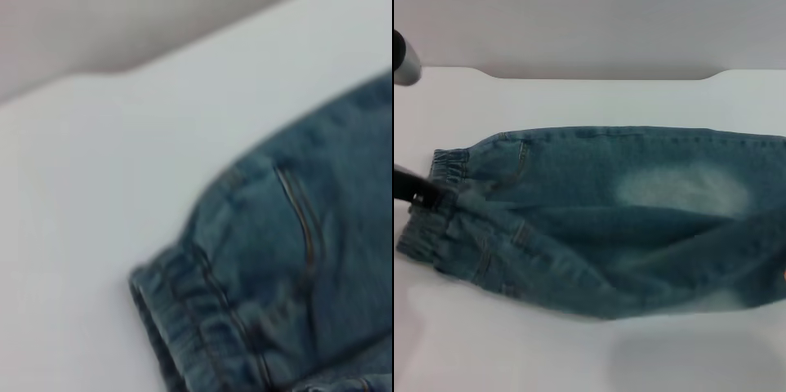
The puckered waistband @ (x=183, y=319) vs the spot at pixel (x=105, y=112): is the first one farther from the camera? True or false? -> false
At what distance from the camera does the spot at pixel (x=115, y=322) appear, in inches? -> 12.0
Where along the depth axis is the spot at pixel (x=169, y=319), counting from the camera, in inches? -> 11.2
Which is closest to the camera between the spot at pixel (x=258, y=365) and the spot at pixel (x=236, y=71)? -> spot at pixel (x=258, y=365)
